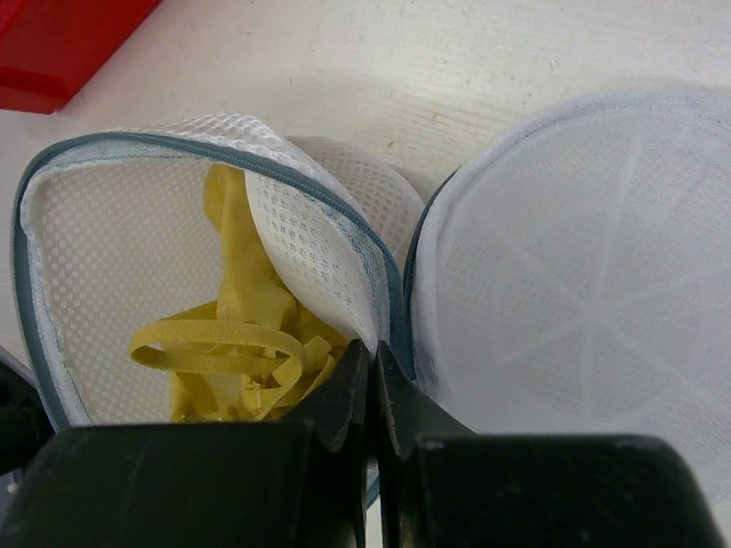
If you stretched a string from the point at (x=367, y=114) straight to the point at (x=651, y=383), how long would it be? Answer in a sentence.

The vector from the point at (x=367, y=114) to the point at (x=651, y=383) has a length of 7.4 inches.

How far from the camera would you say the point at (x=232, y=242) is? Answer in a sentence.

The point at (x=232, y=242) is at a depth of 6.1 inches.

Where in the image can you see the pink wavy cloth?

The camera can't see the pink wavy cloth from here.

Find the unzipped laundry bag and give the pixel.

(x=103, y=263)

